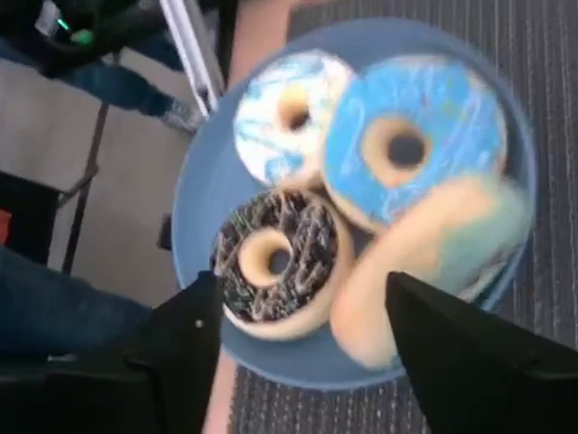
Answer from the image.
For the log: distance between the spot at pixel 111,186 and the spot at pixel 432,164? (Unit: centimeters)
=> 170.0 centimeters.
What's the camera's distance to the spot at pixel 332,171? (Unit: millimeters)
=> 179 millimeters.
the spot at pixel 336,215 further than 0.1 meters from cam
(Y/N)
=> Y.
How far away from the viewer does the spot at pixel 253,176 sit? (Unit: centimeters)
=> 21.5 centimeters.
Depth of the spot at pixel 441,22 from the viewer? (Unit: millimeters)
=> 229 millimeters.
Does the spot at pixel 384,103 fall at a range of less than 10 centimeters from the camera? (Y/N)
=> N.
